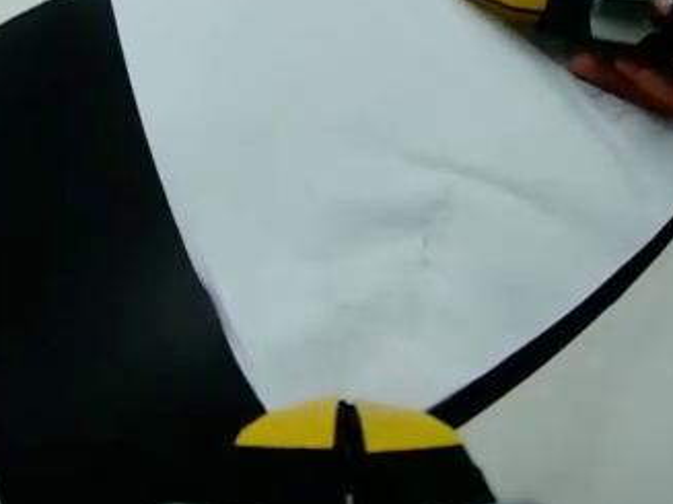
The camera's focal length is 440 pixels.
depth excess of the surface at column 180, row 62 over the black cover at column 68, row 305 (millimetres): 48
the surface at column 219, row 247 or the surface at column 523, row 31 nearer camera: surface at column 219, row 247
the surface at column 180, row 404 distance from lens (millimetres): 126
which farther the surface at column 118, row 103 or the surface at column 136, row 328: surface at column 118, row 103
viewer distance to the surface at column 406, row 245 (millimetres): 148
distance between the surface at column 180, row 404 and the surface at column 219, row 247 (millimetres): 55
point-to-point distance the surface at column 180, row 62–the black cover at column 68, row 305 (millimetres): 122
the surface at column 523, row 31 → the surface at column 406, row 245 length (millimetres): 151
